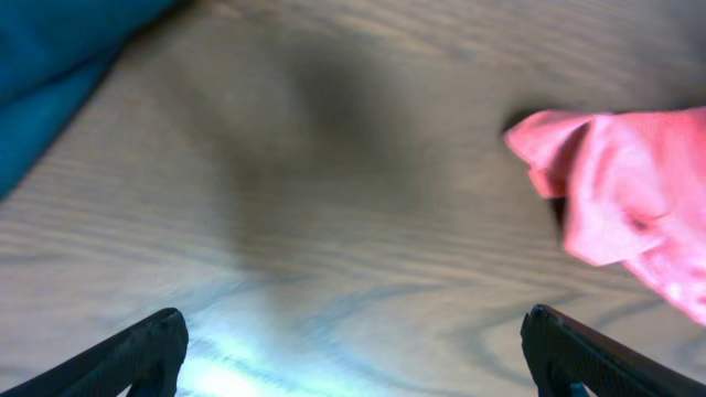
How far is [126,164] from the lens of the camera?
0.755 ft

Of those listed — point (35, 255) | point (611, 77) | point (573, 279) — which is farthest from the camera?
point (611, 77)

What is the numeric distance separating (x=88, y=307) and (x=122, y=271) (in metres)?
0.03

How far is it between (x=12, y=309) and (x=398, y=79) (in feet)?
0.95

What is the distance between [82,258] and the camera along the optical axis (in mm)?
218

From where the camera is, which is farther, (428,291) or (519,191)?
(519,191)

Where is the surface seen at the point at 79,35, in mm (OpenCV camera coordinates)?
(-138, -82, 178)

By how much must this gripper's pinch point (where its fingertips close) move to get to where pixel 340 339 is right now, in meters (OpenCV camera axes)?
(-0.010, 0.060, 0.146)

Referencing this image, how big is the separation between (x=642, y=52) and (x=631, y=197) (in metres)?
0.16

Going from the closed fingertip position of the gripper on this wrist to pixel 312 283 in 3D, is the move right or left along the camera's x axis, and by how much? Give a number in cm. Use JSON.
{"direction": "left", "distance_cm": 2.8}

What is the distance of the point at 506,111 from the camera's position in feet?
0.96

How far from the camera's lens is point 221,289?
0.757ft

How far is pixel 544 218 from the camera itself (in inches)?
11.23

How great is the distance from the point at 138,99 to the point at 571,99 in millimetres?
340

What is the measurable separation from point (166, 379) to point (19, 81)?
0.18 m

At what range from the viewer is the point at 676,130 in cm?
31.8

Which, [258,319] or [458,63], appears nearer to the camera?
[258,319]

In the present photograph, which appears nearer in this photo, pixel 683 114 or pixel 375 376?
pixel 375 376

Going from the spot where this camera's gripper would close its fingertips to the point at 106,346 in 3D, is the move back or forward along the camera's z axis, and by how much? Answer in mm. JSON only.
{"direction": "back", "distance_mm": 25}

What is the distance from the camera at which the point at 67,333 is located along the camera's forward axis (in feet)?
0.69

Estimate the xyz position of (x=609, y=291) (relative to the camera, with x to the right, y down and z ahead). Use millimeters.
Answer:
(206, 75, 288)

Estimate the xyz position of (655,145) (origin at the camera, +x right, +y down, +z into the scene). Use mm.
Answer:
(265, -48, 314)

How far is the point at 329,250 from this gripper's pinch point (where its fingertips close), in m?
0.15

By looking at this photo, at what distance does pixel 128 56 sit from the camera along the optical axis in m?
0.24

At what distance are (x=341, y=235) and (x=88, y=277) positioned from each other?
0.16 metres

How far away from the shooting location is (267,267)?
0.24 metres

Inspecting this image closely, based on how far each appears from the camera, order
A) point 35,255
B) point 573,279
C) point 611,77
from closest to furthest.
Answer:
point 35,255, point 573,279, point 611,77
